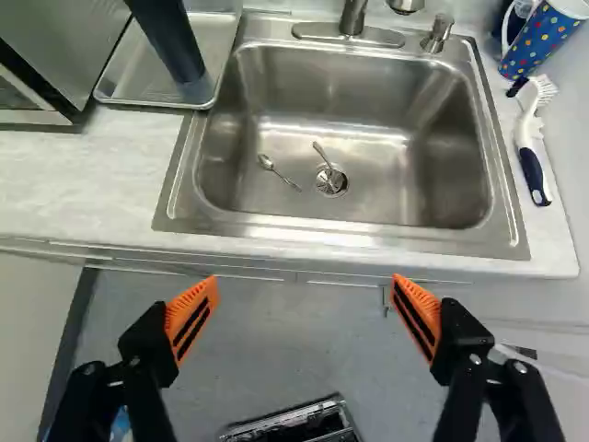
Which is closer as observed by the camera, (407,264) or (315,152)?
(407,264)

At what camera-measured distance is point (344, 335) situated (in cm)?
107.7

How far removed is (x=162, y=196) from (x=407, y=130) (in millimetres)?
633

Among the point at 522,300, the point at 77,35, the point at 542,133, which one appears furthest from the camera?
the point at 522,300

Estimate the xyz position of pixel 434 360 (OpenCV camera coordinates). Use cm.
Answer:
(7.3, 7.2, 12.0)

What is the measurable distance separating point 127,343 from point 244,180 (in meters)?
0.524

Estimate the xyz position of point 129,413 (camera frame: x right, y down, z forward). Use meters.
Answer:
(-0.068, 0.072, 0.083)

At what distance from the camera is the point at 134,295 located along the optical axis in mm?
1070

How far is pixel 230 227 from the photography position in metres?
0.364

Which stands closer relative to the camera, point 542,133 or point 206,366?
point 542,133

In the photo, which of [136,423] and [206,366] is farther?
[206,366]

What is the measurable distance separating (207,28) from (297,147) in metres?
0.331

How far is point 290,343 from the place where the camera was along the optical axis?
1055mm

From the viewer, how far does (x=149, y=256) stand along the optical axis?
375mm

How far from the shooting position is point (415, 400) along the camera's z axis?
1.011 metres

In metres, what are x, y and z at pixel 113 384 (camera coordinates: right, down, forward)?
(-0.090, 0.074, 0.101)

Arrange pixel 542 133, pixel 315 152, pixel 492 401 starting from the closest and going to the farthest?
pixel 492 401
pixel 542 133
pixel 315 152

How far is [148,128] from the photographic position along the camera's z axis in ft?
1.356

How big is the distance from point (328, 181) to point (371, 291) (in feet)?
2.475

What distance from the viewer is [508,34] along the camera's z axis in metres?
0.448

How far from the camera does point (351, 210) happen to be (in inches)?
23.41

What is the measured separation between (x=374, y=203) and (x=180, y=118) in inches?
19.21

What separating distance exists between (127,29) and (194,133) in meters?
0.293
